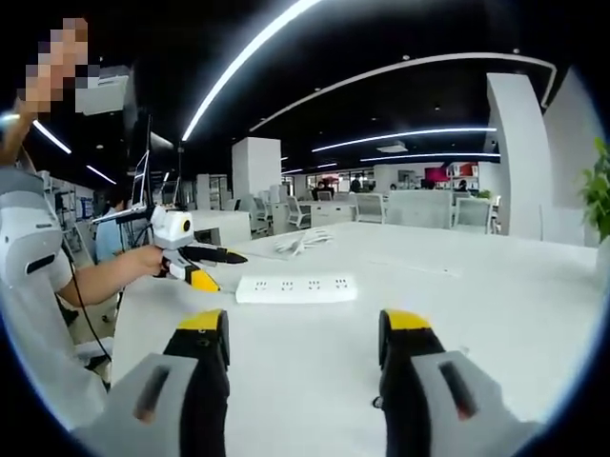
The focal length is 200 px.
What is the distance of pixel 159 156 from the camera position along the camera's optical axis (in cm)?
129.3

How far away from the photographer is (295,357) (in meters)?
0.196

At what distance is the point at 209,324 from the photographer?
0.277 ft

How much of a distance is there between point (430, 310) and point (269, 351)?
243mm

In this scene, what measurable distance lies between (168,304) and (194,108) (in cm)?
404.0

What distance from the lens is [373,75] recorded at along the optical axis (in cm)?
235.5

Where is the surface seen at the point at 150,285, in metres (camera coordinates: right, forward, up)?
(-0.372, 0.364, -0.142)

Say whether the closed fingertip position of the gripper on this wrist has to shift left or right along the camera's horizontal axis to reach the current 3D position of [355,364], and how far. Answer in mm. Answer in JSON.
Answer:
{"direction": "right", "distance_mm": 44}

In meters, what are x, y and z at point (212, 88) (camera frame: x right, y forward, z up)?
(-1.340, 2.184, 2.013)

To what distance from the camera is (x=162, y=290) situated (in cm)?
34.3

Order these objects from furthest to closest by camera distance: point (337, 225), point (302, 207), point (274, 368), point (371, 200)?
point (302, 207) > point (371, 200) > point (337, 225) > point (274, 368)

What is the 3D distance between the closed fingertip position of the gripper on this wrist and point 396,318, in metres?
0.053

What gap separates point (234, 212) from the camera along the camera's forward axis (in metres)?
2.389

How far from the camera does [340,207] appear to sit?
2.879 meters

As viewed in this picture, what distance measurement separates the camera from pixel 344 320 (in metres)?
0.265

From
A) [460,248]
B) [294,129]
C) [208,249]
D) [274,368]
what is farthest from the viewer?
[294,129]

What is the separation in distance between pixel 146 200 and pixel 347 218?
8.121ft

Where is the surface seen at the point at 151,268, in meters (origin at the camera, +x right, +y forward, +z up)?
(-0.308, 0.311, -0.084)

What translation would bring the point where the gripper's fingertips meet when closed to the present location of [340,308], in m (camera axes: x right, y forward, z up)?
(0.047, 0.169, -0.076)

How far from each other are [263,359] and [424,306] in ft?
0.833

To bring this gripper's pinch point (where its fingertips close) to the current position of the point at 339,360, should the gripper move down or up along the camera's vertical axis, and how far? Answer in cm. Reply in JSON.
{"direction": "down", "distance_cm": 9.6}

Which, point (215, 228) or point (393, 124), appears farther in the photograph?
point (393, 124)

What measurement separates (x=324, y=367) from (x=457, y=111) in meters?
4.917

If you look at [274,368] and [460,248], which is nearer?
[274,368]

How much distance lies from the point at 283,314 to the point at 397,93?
3953 millimetres

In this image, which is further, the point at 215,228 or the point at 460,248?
the point at 215,228

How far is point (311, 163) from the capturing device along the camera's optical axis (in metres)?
5.361
